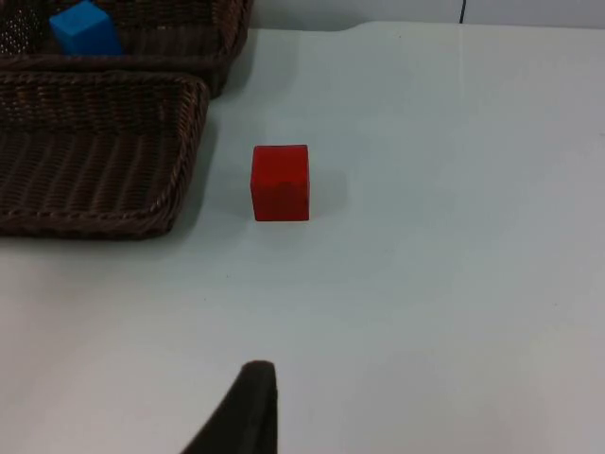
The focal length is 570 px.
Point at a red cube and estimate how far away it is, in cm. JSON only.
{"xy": [280, 167], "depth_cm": 49.3}
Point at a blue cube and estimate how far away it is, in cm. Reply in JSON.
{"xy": [82, 28], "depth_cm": 61.0}
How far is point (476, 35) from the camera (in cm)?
70.1
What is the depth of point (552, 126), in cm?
58.9
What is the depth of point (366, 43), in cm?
69.9
